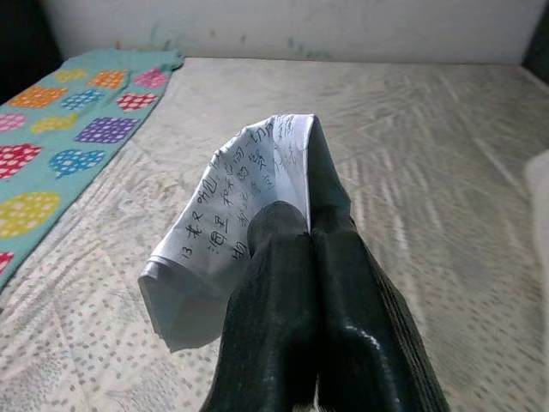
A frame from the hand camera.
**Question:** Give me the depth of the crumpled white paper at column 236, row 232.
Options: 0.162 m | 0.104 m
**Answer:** 0.104 m

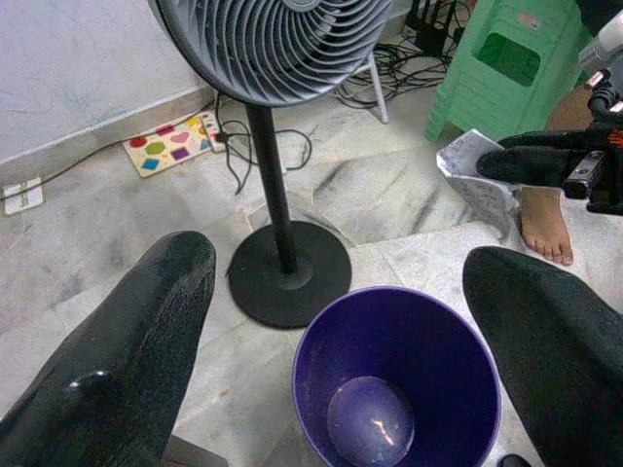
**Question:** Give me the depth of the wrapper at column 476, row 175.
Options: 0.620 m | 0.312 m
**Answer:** 0.312 m

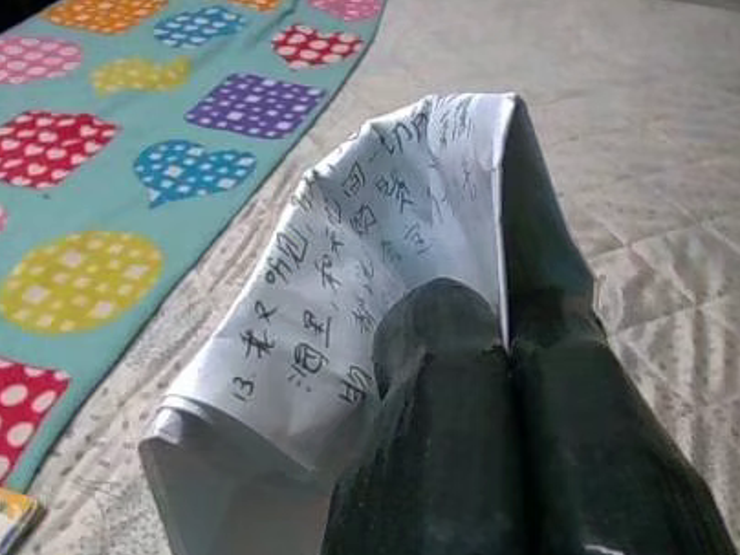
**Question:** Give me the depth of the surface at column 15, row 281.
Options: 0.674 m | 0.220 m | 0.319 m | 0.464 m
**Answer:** 0.674 m

